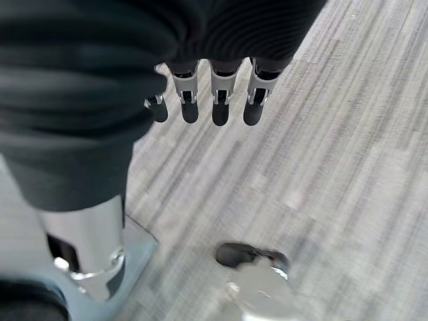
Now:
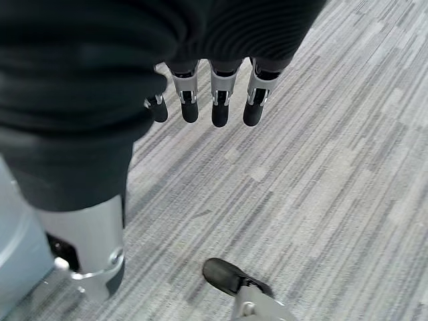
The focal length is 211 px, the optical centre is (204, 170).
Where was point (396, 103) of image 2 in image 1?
out of view
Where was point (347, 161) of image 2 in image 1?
[401, 166]
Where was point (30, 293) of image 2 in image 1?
out of view
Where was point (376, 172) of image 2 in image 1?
out of view
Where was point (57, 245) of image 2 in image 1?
on the gripper
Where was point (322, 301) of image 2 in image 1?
out of view
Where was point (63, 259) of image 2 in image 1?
on the gripper
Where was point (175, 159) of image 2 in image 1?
[201, 200]
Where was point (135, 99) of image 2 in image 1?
on the gripper
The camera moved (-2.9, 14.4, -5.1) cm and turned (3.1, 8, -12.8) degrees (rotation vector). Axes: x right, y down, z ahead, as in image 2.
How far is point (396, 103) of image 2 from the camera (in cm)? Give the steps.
In image 1: out of view, so can't triangulate
Estimated depth ~ 68.4 cm
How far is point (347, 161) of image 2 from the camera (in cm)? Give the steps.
In image 1: (401, 166)
Lens distortion: small
Corrected for the turn = (401, 166) rotated by (-3.1, -8, 12.8) degrees = (348, 213)
Shift in y = 213 - 161 = 52 px
Pixels from centre = 213 - 170 = 43 px
Depth = (focal length * move down - pixels from centre * move ahead) / shift = (211 * 14.4 - 43 * (-5.1)) / 52 = (3038.4 - (-219.3)) / 52 = 3257.7 / 52 = 62.6 cm
